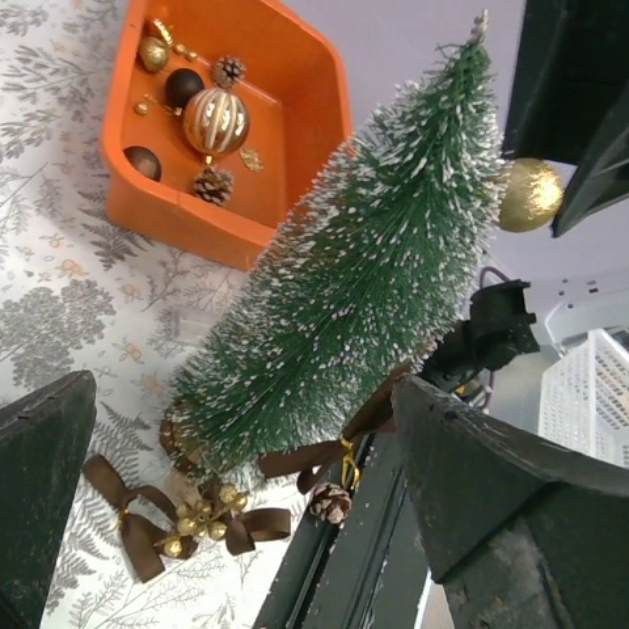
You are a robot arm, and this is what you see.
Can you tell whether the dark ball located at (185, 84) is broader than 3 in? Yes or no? no
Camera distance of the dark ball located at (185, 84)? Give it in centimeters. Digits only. 58.9
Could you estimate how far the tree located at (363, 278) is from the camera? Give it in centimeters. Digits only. 20.0
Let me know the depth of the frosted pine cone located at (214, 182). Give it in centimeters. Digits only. 55.0
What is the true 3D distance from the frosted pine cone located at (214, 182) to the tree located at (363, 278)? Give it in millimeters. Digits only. 382
